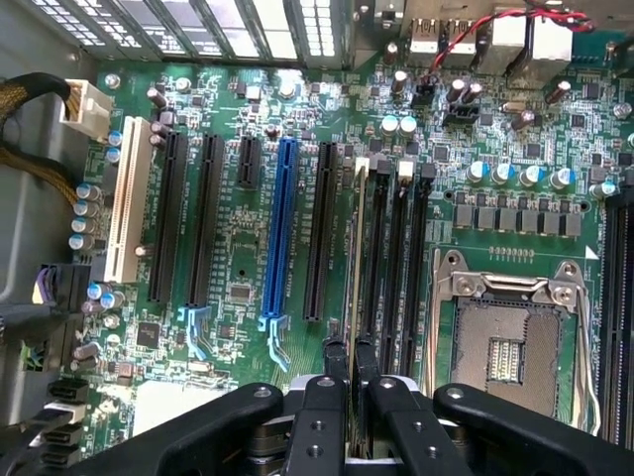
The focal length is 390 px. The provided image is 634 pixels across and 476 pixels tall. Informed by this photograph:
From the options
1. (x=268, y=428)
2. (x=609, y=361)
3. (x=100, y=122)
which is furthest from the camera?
(x=100, y=122)

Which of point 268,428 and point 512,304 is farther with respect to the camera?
point 512,304

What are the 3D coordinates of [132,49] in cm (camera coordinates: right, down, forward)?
(-9.9, -10.4, 20.7)

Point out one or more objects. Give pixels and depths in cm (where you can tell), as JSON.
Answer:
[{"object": "open processor socket", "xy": [500, 338], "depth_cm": 18.9}, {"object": "ram", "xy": [356, 258]}]

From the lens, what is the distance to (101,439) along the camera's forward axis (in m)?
0.205

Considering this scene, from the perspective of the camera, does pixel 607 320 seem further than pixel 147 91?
No

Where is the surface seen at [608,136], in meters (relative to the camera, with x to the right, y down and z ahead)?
(0.147, -0.053, 0.194)

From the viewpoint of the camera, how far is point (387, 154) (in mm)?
203

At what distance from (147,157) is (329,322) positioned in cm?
13.0

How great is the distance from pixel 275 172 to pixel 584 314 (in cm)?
16.9

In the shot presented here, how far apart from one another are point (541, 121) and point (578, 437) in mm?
167

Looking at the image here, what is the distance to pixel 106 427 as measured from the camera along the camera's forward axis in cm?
20.5

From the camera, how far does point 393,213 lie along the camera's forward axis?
197 millimetres

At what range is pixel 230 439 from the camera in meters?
0.087

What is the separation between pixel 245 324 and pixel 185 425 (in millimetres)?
122

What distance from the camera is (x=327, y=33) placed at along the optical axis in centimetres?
17.6

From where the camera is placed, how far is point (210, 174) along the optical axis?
20.2 centimetres

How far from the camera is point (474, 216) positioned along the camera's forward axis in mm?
194
